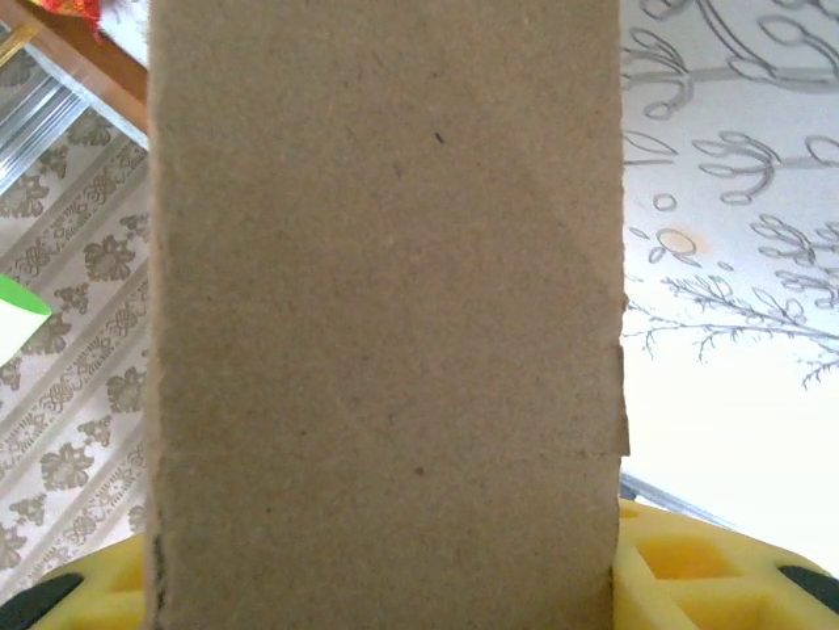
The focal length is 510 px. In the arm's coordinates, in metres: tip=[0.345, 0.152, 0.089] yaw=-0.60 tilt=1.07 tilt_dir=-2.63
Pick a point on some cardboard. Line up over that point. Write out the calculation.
Cardboard: at (388, 429)
Going straight down, the gripper lands at: (665, 191)
Gap right in the picture ~ -0.012 m
Gap up in the picture ~ 0.043 m (measured in the arm's xy plane; from this camera angle, the point appears below the landing spot)
Picture right, in the arm's axes = (cos(yaw), sin(yaw)) = (cos(-0.60), sin(-0.60)) = (0.825, -0.565)
Picture up, in the arm's axes = (-sin(yaw), cos(yaw)) = (0.565, 0.825)
Move = gap right * picture right + gap up * picture up = -0.012 * (0.825, -0.565) + 0.043 * (0.565, 0.825) = (0.014, 0.042) m
Target = tip + move = (0.345, 0.152) + (0.014, 0.042) = (0.359, 0.194) m
Distance to move = sqrt(0.014**2 + 0.042**2) = 0.044 m
Lined up before moving (within 0.02 m)? 0.044 >= 0.02, so no
